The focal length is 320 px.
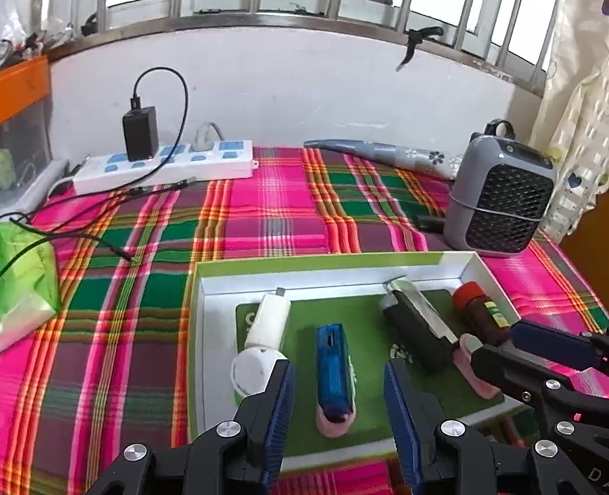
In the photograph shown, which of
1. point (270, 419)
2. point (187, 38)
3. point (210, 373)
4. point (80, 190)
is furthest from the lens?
point (187, 38)

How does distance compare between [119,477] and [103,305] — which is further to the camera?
[103,305]

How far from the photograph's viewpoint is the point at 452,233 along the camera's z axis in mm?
304

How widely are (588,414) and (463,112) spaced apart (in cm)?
71.4

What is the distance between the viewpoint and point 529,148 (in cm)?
25.0

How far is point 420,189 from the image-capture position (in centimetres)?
43.0

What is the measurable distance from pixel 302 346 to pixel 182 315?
9.3 centimetres

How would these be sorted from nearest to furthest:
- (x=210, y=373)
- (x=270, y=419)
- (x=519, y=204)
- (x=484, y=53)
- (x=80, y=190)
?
1. (x=270, y=419)
2. (x=210, y=373)
3. (x=519, y=204)
4. (x=80, y=190)
5. (x=484, y=53)

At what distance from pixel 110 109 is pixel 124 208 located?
0.949 feet

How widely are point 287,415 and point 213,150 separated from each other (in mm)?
380

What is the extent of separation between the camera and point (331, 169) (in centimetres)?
44.2

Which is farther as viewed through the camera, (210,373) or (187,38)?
(187,38)

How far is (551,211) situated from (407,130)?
57.8 centimetres

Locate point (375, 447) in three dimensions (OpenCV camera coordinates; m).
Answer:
(0.040, 0.118, 0.158)

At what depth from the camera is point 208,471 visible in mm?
58

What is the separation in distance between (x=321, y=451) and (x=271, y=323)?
83 millimetres

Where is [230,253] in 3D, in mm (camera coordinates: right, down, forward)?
(-67, 5, 282)

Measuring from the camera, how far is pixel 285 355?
205 mm

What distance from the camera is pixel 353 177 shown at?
16.87 inches

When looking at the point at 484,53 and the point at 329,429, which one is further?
the point at 484,53

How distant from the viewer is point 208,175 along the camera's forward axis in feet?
1.258

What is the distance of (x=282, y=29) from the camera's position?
18.14 inches

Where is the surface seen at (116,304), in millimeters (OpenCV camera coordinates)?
(-156, 41, 225)
